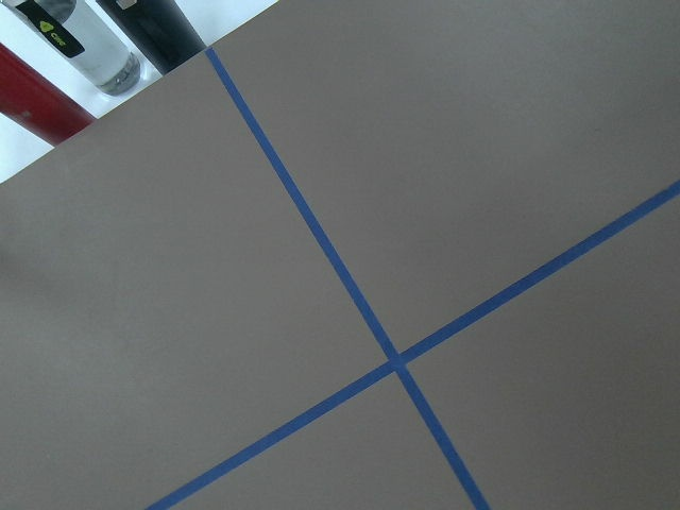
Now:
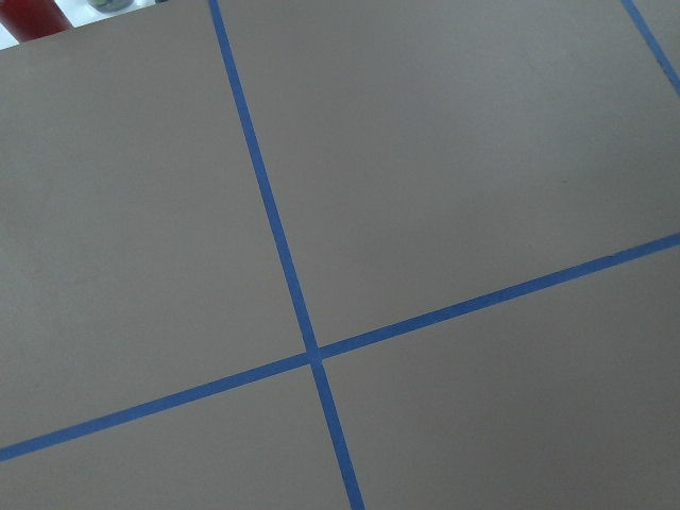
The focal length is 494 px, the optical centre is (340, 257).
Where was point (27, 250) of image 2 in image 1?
[111, 330]
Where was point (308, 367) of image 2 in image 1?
[394, 374]
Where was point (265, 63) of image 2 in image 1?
[276, 100]
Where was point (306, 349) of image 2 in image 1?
[388, 357]
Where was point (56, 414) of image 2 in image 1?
[176, 474]
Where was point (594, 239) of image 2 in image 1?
[644, 178]
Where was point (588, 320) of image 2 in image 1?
[660, 260]
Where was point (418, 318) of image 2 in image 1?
[487, 301]
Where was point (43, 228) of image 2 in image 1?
[120, 307]
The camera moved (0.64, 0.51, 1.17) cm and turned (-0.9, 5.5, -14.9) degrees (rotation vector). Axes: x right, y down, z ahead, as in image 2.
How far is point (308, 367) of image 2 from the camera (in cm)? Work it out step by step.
Same point in image 1: (394, 374)
Lens distortion: small
Corrected for the turn = (394, 374) rotated by (0.9, -5.5, 14.9) degrees = (316, 369)
Parallax in x = 316 - 308 = 8 px, too small to triangulate
Depth: about 40.4 cm
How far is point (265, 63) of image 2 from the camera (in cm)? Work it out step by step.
Same point in image 1: (276, 100)
Lens distortion: small
Corrected for the turn = (276, 100) rotated by (0.9, -5.5, 14.9) degrees = (272, 72)
Parallax in y = 72 - 63 = 9 px, too small to triangulate
Depth: about 49.0 cm
